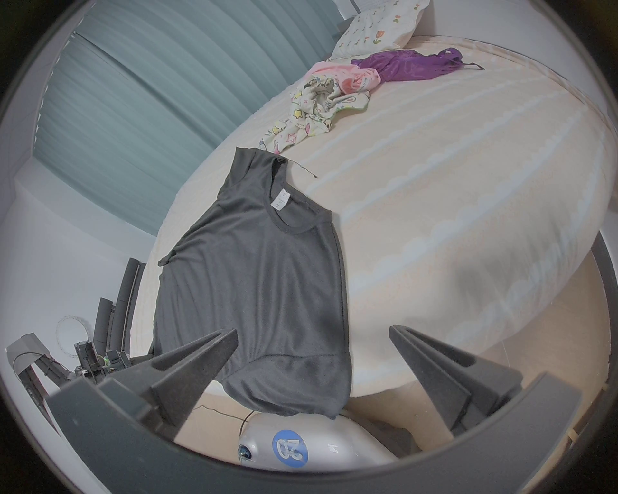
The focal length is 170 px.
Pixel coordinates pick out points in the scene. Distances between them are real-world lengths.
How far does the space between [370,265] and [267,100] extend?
1.685 meters

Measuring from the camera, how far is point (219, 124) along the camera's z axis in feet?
3.937

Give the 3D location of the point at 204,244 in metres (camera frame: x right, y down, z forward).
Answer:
(-0.242, -0.006, 0.349)

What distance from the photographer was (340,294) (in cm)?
14.1

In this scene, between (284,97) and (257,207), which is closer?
(257,207)

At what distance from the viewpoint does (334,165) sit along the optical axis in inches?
9.01

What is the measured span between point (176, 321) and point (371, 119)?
1.854 feet

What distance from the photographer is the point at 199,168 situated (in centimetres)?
109.3

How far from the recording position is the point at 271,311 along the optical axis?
174 millimetres

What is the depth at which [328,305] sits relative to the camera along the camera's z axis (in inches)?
5.64

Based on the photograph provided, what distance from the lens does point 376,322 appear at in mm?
122

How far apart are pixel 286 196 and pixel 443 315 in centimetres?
23.8

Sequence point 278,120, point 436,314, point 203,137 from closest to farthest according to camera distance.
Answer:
1. point 436,314
2. point 278,120
3. point 203,137

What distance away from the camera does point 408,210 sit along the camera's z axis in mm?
144

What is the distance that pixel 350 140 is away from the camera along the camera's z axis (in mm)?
236

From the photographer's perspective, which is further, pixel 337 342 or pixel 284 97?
pixel 284 97

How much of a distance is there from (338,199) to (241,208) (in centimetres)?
20.4

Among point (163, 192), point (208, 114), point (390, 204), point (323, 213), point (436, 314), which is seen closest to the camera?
point (436, 314)

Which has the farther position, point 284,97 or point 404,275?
point 284,97

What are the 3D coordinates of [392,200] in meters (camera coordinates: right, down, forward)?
(0.087, -0.048, 0.158)

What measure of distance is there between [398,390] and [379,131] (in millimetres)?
311

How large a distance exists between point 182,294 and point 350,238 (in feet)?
1.272

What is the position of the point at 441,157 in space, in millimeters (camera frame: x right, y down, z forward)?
(151, -102, 143)
